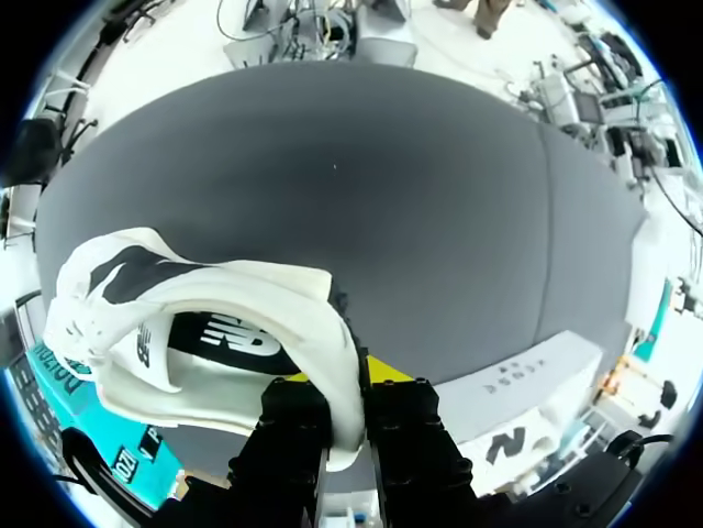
Give the depth of pixel (448, 135) relative to the camera.
21.2 cm
Find the depth of pixel (200, 246).
20.7 cm
I want to know how far pixel (200, 246) is from pixel (274, 219).
8.9 cm
Can you estimate how far pixel (448, 135) is from pixel (536, 179)?
15.5 cm
